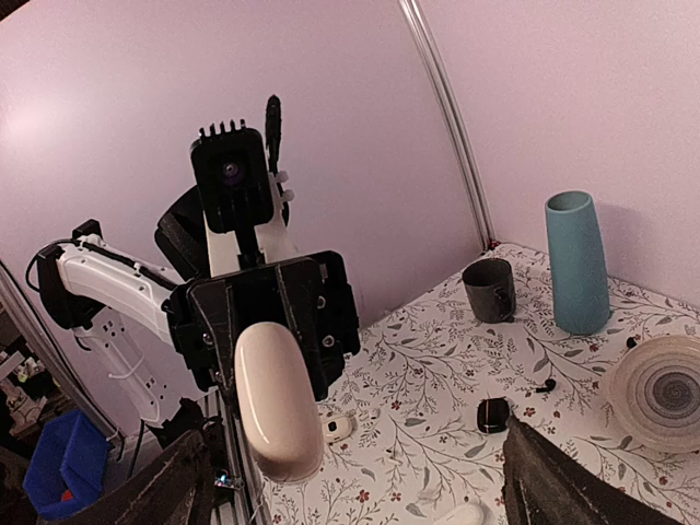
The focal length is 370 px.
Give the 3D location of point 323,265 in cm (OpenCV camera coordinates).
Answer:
(-1.6, 0.3, 21.0)

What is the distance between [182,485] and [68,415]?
2.852 feet

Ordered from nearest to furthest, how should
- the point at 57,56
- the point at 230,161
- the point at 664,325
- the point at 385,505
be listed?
the point at 230,161 < the point at 385,505 < the point at 664,325 < the point at 57,56

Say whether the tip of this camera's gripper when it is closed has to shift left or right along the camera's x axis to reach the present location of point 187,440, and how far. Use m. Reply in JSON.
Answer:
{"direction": "left", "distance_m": 0.044}

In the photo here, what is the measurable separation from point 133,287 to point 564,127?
26.33 inches

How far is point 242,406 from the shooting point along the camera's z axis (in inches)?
3.96

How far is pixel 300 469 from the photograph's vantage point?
92mm

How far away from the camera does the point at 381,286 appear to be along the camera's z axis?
0.84 meters

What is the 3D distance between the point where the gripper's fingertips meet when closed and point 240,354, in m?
0.04

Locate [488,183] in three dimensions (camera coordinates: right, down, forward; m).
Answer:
(0.317, -0.178, 0.814)

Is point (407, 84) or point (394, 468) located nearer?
point (394, 468)

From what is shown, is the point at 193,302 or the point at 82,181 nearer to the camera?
the point at 193,302

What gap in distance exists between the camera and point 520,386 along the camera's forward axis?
0.48 meters

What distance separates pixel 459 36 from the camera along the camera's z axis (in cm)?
63.8

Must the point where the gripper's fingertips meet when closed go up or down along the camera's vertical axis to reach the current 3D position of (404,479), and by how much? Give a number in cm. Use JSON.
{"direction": "down", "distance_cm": 23.4}

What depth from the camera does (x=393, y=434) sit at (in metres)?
0.50

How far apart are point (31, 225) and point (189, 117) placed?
38.0cm

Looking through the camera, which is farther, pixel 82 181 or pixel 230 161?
pixel 82 181

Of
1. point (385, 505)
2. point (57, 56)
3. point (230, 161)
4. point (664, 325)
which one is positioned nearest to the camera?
point (230, 161)

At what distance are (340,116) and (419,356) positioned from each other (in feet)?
1.58

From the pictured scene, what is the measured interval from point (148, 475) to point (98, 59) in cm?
73.9

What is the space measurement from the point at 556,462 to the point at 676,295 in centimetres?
62.8

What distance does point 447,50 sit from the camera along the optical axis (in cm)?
69.3

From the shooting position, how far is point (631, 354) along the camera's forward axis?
404 millimetres

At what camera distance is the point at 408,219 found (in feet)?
2.71

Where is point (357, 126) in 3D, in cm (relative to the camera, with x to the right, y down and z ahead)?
(1.1, -27.3, 73.0)

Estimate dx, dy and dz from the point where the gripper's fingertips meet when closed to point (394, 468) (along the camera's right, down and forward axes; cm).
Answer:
(5.6, 22.8, 35.5)
